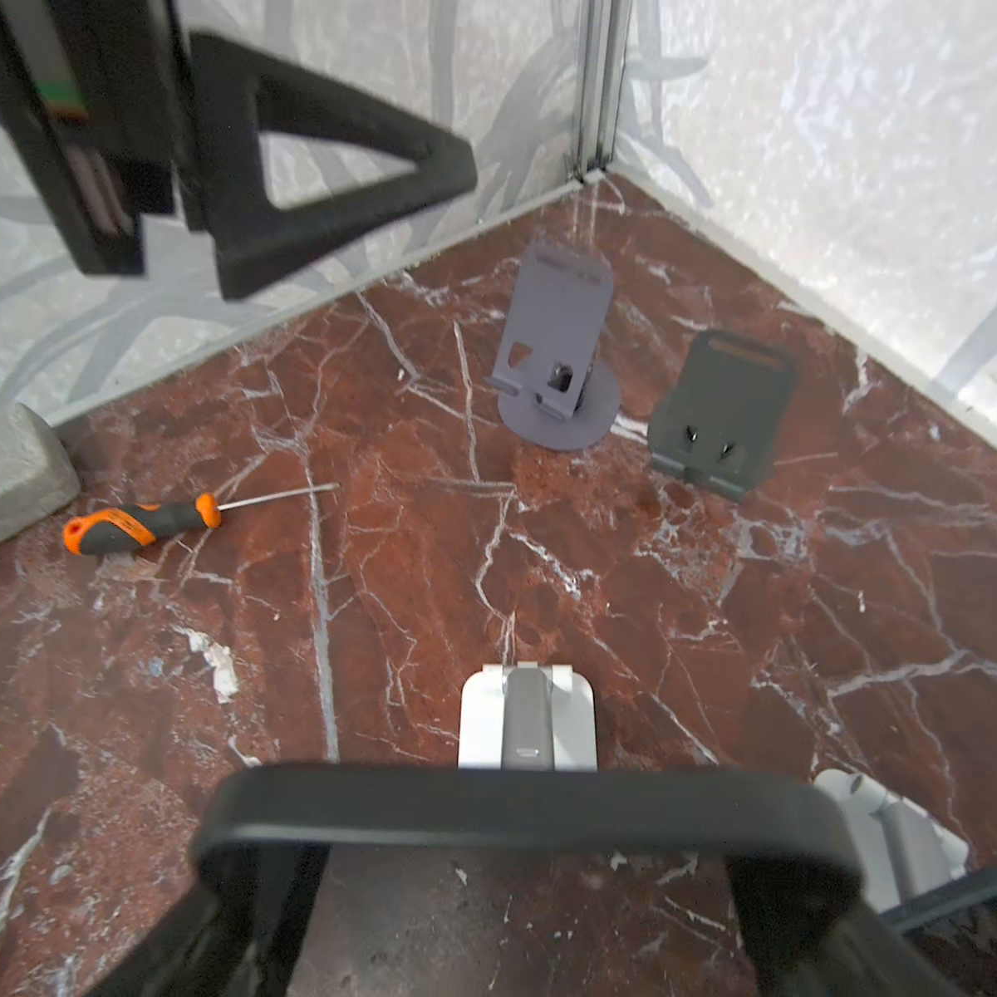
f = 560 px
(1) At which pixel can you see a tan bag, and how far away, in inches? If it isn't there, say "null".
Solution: null
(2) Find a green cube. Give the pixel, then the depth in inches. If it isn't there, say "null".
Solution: null
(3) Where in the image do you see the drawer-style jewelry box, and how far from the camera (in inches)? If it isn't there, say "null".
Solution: null
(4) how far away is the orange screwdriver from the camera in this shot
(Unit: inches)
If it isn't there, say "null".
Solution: around 12.7 in
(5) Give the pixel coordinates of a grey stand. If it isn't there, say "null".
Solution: (557, 363)
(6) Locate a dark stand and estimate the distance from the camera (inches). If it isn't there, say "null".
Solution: (719, 413), 12.6 in
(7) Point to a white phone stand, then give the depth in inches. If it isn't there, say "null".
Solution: (527, 720), 9.4 in
